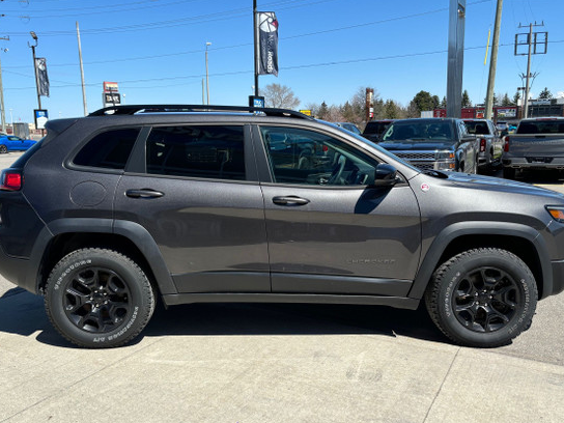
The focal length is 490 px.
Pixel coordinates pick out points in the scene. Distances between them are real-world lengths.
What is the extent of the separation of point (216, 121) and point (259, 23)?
775 inches

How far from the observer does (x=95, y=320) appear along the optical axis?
375cm

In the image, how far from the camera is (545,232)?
11.9ft

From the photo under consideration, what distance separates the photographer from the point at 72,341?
375cm

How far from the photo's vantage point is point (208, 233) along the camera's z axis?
140 inches

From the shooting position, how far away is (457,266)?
11.9 feet

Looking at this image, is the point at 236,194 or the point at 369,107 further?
the point at 369,107

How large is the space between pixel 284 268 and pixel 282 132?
1.03m

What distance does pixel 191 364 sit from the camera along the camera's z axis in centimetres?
354

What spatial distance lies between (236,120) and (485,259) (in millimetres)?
2113

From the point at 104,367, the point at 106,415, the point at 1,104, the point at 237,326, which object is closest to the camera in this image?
the point at 106,415

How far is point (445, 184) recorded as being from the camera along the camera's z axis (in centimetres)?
365

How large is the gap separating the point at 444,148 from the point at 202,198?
24.8 ft

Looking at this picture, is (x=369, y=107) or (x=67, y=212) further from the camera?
(x=369, y=107)

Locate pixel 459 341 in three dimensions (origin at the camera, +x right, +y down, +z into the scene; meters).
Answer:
(1.35, 0.99, 3.76)

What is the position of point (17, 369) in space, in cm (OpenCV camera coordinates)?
(-187, 112, 346)

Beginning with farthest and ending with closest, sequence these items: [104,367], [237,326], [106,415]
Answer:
[237,326]
[104,367]
[106,415]

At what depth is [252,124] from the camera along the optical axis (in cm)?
371

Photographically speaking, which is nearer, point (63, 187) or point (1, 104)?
point (63, 187)

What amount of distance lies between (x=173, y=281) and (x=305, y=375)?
1.18 m

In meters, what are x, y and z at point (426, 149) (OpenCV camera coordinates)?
(2.90, -1.24, 9.88)

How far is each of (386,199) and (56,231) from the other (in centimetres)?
243

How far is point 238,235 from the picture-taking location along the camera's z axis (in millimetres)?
3566
